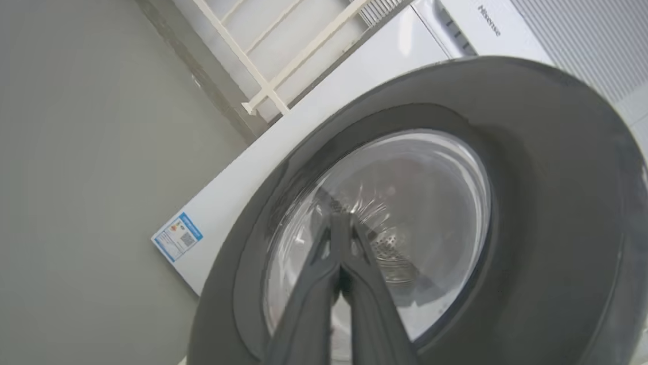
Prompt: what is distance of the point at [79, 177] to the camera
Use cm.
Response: 63.1

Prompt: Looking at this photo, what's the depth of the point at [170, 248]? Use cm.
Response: 64.5

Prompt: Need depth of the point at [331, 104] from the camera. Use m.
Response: 0.518

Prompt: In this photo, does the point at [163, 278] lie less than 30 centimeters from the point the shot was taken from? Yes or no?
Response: No.

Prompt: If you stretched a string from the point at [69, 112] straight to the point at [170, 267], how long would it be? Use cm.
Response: 46.6

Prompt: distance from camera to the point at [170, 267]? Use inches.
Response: 26.4

